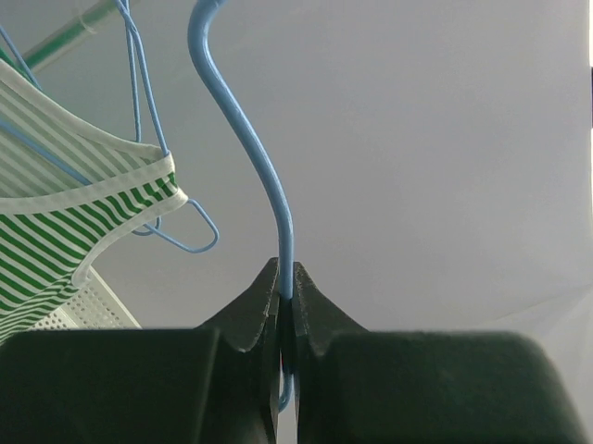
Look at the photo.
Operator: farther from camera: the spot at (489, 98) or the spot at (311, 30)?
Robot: The spot at (489, 98).
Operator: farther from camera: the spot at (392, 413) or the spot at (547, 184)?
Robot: The spot at (547, 184).
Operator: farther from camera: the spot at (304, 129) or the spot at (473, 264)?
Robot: The spot at (473, 264).
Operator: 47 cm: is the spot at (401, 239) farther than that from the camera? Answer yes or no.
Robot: Yes
